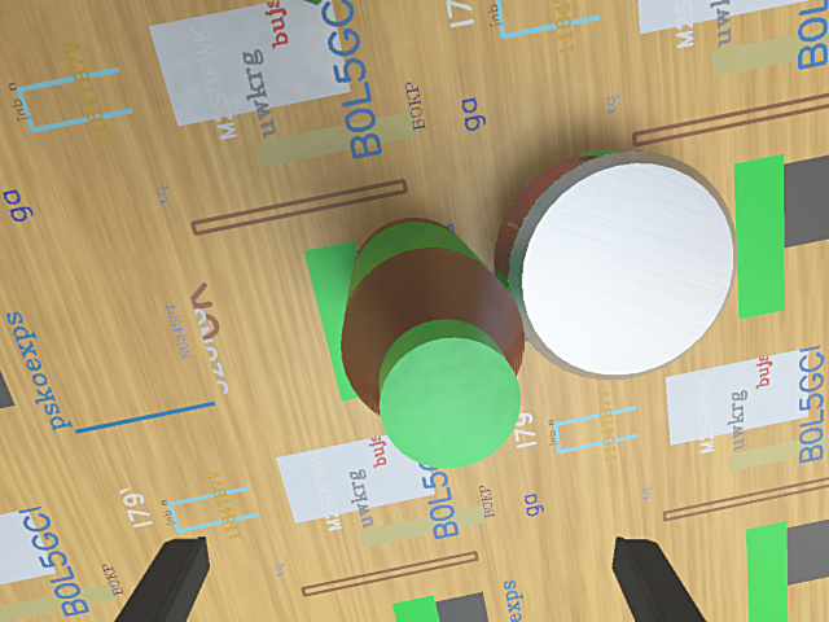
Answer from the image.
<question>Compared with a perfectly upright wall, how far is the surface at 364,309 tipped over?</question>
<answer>27 degrees</answer>
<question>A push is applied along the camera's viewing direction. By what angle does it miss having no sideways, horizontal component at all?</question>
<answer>16 degrees</answer>
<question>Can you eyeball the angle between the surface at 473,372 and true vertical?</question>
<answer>90 degrees</answer>
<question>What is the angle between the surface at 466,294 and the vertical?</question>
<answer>27 degrees</answer>
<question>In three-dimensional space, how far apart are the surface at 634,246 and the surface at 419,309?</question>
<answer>10 cm</answer>
